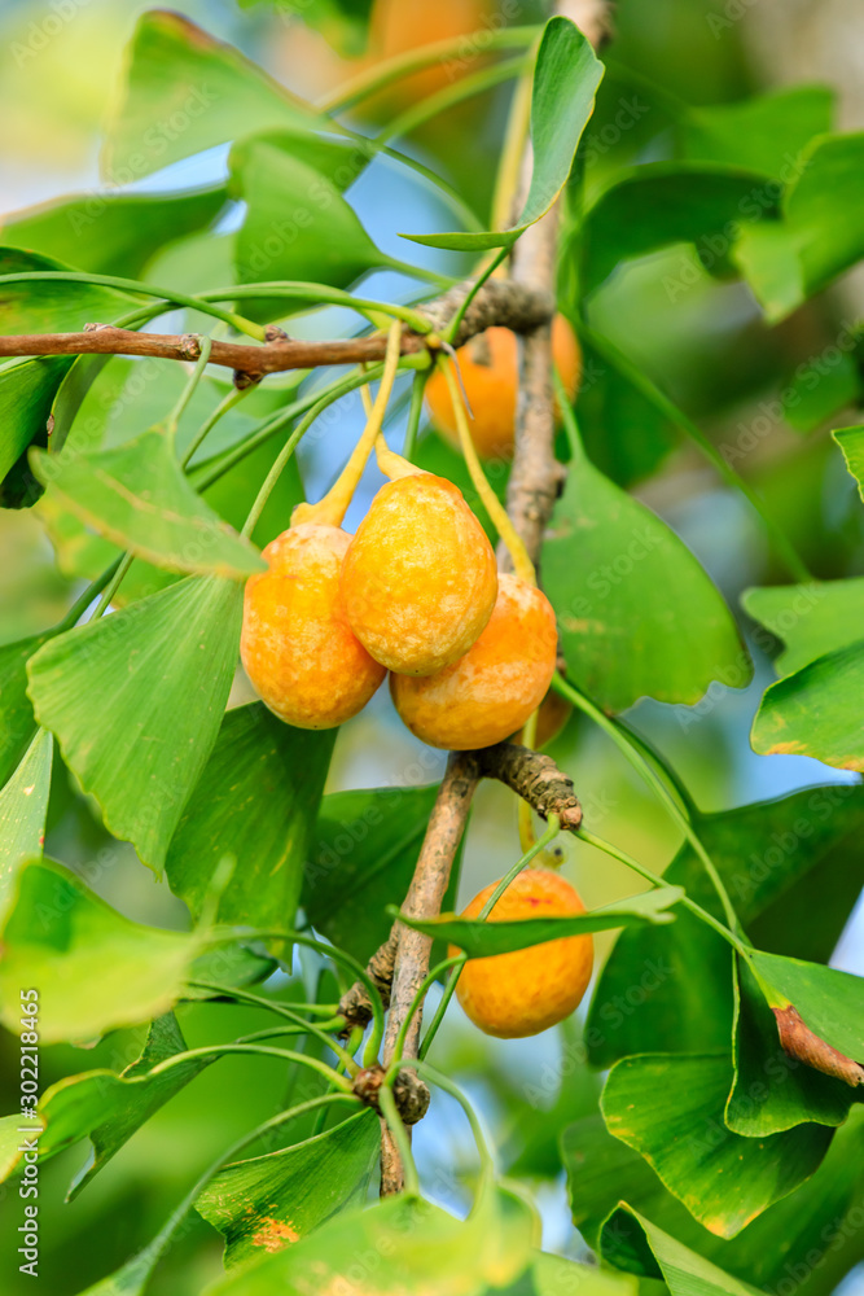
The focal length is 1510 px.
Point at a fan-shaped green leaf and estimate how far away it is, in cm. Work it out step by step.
Position in the image: (143, 704)
Edge pixels: (112, 831), (179, 582)
Size in the image = sqrt((179 - 112)^2 + (831 - 582)^2) = 258 px
Real size: about 3.5 cm
Depth = focal length * real size / size in the image = 1510 * 3.5 / 258 = 20.5 cm
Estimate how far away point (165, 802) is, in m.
0.202
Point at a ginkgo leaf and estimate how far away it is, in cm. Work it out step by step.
Position in the image: (147, 507)
Edge pixels: (35, 450), (263, 569)
Size in the image = sqrt((263 - 35)^2 + (569 - 450)^2) = 257 px
Real size: about 2.9 cm
Depth = focal length * real size / size in the image = 1510 * 2.9 / 257 = 17.0 cm
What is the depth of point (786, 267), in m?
0.295
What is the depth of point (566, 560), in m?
0.284
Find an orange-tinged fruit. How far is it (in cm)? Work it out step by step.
Position in the image: (305, 631)
Edge pixels: (292, 528), (318, 727)
Size in the image = sqrt((318 - 292)^2 + (727 - 528)^2) = 201 px
Real size: about 2.8 cm
Depth = focal length * real size / size in the image = 1510 * 2.8 / 201 = 21.0 cm
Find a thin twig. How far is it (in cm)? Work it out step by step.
Position in the image: (420, 942)
Edge pixels: (381, 1195), (459, 752)
Size in the image = sqrt((459 - 381)^2 + (1195 - 752)^2) = 450 px
Real size: about 6.5 cm
Depth = focal length * real size / size in the image = 1510 * 6.5 / 450 = 21.8 cm
